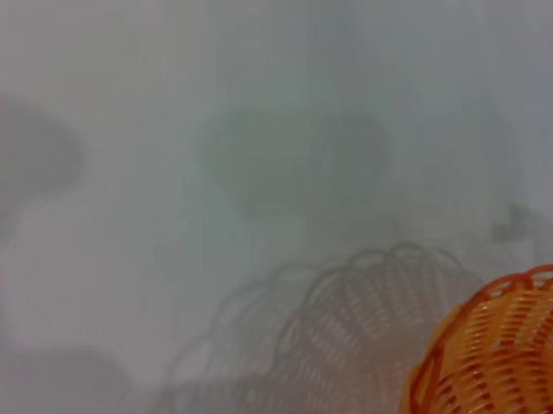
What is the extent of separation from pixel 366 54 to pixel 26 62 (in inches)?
7.53

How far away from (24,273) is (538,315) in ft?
0.85

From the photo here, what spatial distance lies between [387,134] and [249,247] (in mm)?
123

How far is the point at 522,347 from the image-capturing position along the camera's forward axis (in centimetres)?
29.7

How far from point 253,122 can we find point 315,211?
0.177ft

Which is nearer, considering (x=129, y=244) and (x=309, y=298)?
(x=129, y=244)

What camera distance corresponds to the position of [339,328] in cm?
25.7

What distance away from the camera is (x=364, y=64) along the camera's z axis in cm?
31.0

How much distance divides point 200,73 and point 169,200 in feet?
0.21

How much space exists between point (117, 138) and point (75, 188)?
2.7 centimetres

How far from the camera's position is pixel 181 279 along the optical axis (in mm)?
214

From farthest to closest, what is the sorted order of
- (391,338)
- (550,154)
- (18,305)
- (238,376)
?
(550,154)
(391,338)
(238,376)
(18,305)

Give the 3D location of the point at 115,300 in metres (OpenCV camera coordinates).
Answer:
(-0.058, 0.034, 0.197)

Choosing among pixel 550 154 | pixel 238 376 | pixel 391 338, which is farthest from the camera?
pixel 550 154

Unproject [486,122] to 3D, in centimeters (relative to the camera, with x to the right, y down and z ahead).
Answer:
(15.2, -6.2, 37.5)

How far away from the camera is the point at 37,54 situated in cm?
20.0

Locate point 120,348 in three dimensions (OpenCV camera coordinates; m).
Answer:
(-0.055, 0.051, 0.195)

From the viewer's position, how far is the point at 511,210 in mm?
369

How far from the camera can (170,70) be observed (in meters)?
0.23

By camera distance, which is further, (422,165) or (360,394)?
(422,165)

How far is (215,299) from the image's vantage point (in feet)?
0.72

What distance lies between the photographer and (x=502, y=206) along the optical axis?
36.4 centimetres

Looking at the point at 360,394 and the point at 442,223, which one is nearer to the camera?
the point at 360,394
